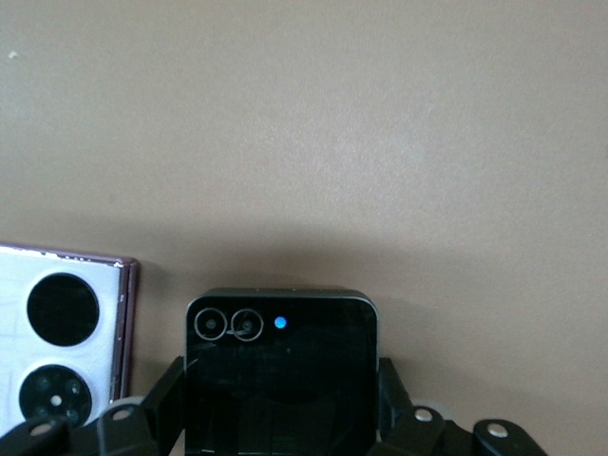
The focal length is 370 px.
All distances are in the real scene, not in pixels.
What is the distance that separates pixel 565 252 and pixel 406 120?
9.2 centimetres

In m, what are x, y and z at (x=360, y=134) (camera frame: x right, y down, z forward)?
(0.024, -0.043, 0.162)

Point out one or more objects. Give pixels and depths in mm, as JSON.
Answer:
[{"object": "small black phone", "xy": [281, 375], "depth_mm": 133}, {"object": "lilac-white phone", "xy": [62, 347], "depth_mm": 158}]

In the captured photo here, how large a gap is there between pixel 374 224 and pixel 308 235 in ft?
0.099

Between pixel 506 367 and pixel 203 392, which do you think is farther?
pixel 506 367

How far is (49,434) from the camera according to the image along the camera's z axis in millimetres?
100

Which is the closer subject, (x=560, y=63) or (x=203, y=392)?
(x=203, y=392)

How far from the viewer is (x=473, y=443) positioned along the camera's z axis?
10.3 cm

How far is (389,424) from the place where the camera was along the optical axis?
0.123 m

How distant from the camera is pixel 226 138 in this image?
0.165 meters

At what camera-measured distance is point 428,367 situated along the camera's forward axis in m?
0.168

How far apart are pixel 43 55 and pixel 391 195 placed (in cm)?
16.9

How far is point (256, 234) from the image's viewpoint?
0.548 feet

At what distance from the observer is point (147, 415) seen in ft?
0.377

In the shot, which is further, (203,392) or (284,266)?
(284,266)

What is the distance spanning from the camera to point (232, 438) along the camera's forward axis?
13.2 centimetres

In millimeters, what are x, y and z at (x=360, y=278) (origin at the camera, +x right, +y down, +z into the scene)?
(24, 21, 167)

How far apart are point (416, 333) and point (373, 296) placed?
26mm
